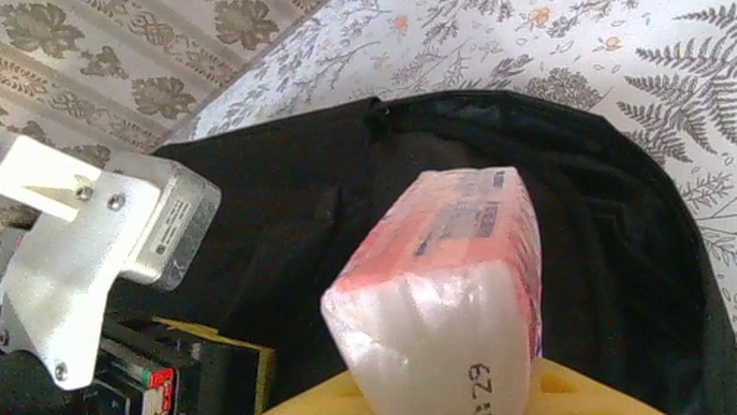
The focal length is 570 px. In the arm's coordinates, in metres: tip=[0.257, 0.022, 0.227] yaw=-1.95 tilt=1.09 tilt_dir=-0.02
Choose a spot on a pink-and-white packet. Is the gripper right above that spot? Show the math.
Pink-and-white packet: pixel (441, 291)
Spot straight below the gripper: (452, 390)
Error right in the image: about 0.017 m
Error up in the image: about 0.005 m
Image right, in the arm's axes = (cos(yaw), sin(yaw)) = (cos(-1.95), sin(-1.95)) = (-0.370, -0.929)
Image up, in the arm's axes = (-sin(yaw), cos(yaw)) = (0.929, -0.370)
Move = error right * image right + error up * image up = 0.017 * (-0.370, -0.929) + 0.005 * (0.929, -0.370) = (-0.002, -0.018) m
Goal = tip + move = (0.257, 0.022) + (-0.002, -0.018) = (0.255, 0.004) m
Length of the move = sqrt((-0.002)^2 + (-0.018)^2) = 0.018 m
Lined up (within 0.02 m)? 0.018 < 0.02, so yes
